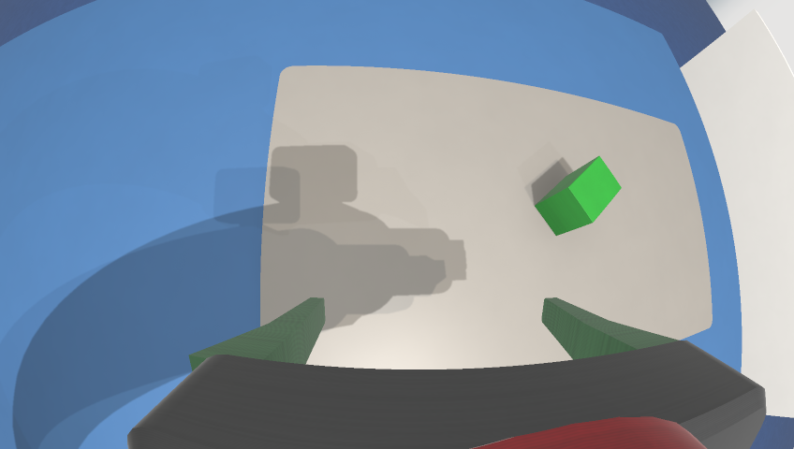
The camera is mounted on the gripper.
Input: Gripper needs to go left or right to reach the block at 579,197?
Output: Right
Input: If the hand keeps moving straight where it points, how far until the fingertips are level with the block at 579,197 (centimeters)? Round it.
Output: 9 cm
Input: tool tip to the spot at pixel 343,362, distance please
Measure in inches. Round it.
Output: 4 in
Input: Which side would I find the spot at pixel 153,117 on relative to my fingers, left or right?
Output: Left
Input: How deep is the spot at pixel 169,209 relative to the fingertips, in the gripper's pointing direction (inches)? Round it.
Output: 3 in
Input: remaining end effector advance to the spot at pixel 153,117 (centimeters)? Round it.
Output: 11 cm
